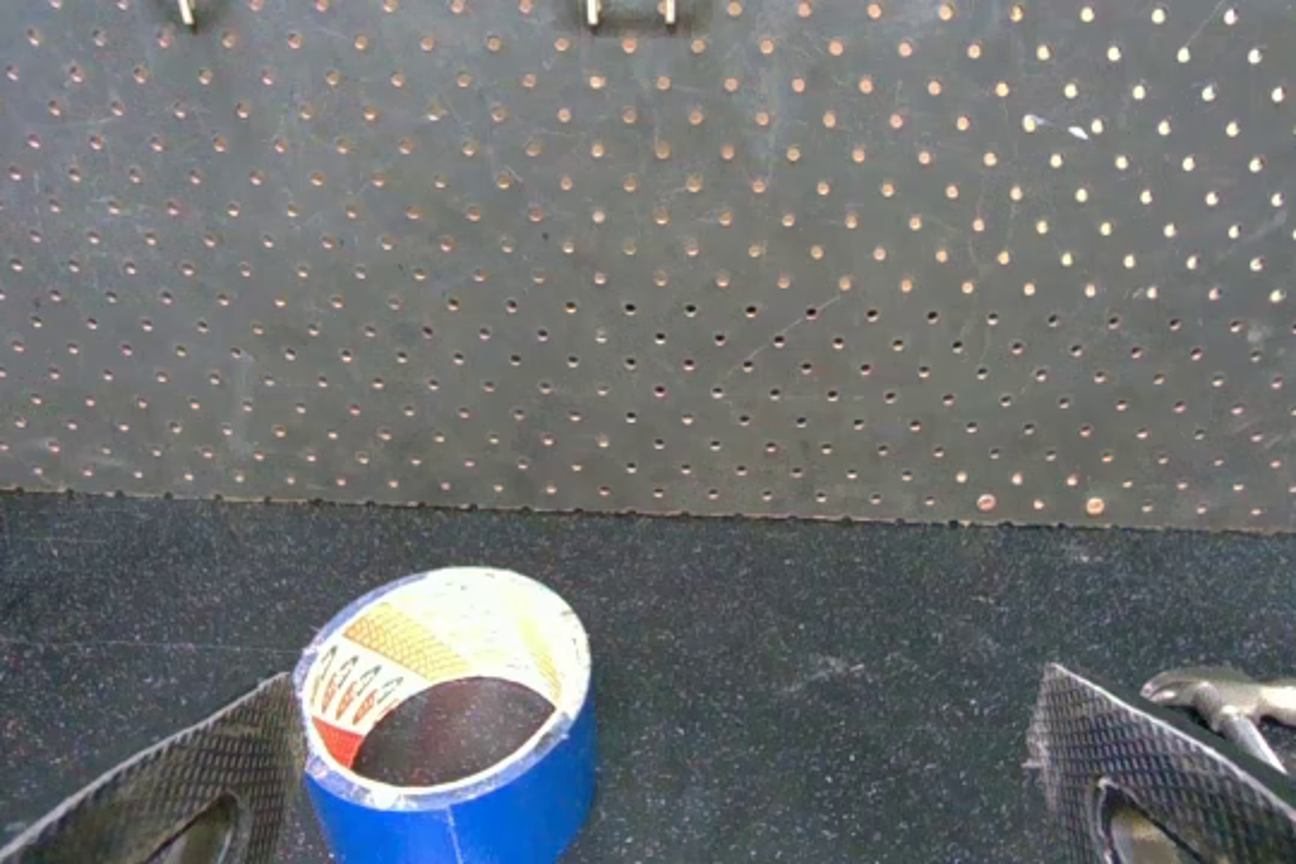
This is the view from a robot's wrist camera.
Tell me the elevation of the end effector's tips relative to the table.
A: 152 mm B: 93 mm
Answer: A
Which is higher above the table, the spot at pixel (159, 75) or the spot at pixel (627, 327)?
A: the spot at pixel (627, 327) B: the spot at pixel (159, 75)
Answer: B
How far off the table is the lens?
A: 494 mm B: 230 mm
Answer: B
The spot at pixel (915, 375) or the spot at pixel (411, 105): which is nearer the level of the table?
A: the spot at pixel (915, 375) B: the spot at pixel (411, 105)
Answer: A
